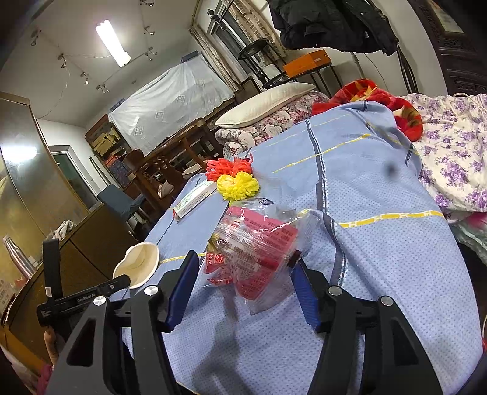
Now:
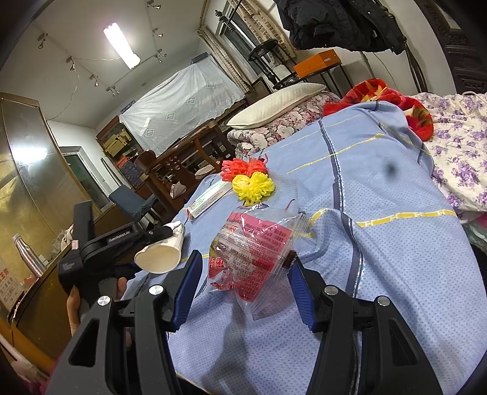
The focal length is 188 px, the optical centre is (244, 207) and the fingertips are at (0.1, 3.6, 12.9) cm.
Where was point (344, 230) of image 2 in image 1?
[326, 231]
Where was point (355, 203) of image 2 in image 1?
[339, 203]
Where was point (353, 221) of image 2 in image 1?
[336, 222]
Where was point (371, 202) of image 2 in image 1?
[355, 202]
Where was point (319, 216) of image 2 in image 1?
[302, 217]
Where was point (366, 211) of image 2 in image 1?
[350, 211]
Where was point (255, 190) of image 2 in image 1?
[239, 190]
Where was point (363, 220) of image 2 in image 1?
[347, 221]
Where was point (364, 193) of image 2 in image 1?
[348, 193]
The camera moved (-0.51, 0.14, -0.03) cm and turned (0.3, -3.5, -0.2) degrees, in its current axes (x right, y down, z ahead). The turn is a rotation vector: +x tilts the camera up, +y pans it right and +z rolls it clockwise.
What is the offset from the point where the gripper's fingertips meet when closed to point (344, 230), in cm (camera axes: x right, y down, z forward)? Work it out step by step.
In image 1: (326, 231)
Lens distortion: too large to triangulate
Depth ≈ 12.0 cm
Right of the camera ≈ 7.1 cm
Down from the camera ≈ 1.7 cm
From the fingertips = (right, down, depth) - fingertips = (7.1, 1.7, 12.0) - (0.1, 3.6, 12.9) = (7.0, -1.9, -0.9) cm
Would closing now pinch that exact spot? no
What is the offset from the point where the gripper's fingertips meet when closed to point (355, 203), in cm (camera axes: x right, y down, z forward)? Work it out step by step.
In image 1: (339, 203)
Lens distortion: too large to triangulate
Depth ≈ 12.9 cm
Right of the camera ≈ 8.7 cm
Down from the camera ≈ -0.3 cm
From the fingertips = (right, down, depth) - fingertips = (8.7, -0.3, 12.9) - (0.1, 3.6, 12.9) = (8.6, -3.9, 0.0) cm
Would closing now pinch that exact spot? no
